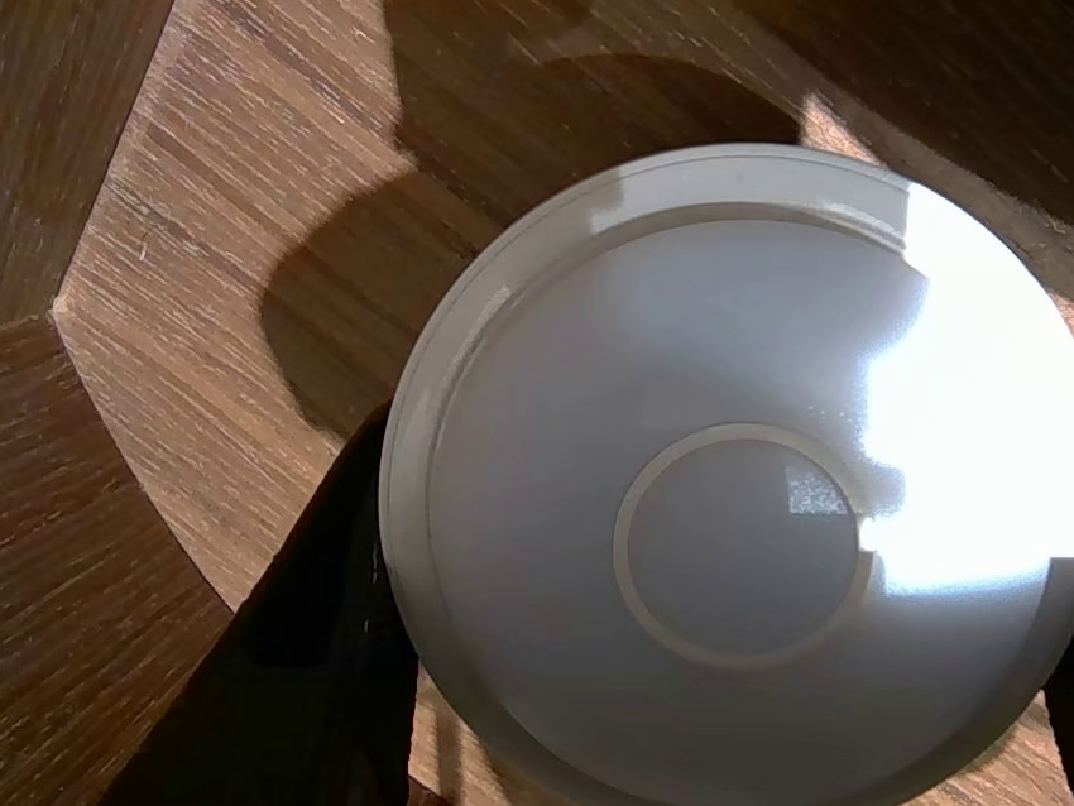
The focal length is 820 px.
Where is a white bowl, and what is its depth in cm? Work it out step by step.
Pixel: (742, 356)
Endpoints: (434, 312), (1053, 670)
Span in pixels = sqrt((1053 - 434)^2 + (670 - 312)^2) = 715 px
Actual span ≈ 6.8 cm
Distance from the camera = focal length * actual span / span in pixels = 820 * 6.8 / 715 = 7.8 cm
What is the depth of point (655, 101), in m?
0.130
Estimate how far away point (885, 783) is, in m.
0.078
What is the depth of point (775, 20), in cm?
12.2
